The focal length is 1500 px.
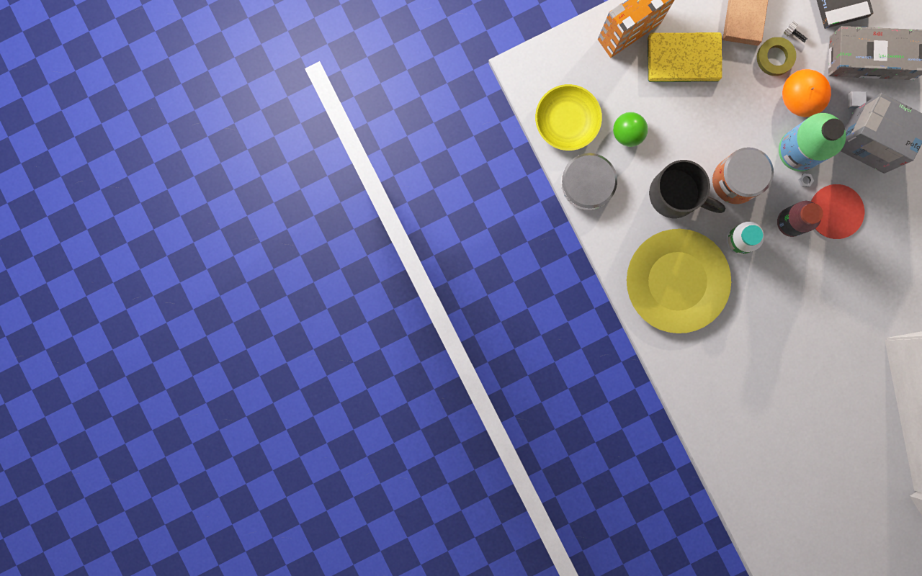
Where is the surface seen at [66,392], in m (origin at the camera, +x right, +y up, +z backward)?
(-0.778, -0.207, -2.951)

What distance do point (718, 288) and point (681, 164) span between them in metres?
0.203

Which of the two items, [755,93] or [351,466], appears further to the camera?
[351,466]

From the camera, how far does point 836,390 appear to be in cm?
230.4

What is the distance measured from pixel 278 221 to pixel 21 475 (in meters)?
0.710

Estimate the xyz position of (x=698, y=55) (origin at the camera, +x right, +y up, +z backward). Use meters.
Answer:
(0.365, 0.358, -2.304)

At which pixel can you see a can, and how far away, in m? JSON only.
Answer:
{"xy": [588, 181], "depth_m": 2.285}

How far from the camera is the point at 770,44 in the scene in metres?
2.311

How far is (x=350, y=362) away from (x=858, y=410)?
1.055 m

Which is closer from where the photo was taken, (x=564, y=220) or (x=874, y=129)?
(x=874, y=129)

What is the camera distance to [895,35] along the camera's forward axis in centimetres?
225.6

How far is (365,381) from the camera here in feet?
9.683

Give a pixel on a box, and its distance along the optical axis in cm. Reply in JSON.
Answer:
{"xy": [875, 53], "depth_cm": 225.4}

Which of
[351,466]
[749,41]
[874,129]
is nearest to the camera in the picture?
[874,129]

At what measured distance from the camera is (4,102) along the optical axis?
2.978 metres

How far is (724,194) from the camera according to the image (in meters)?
2.268

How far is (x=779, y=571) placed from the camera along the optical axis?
7.516 ft

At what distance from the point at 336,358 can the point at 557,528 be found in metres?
0.548

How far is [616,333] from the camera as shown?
2956 mm
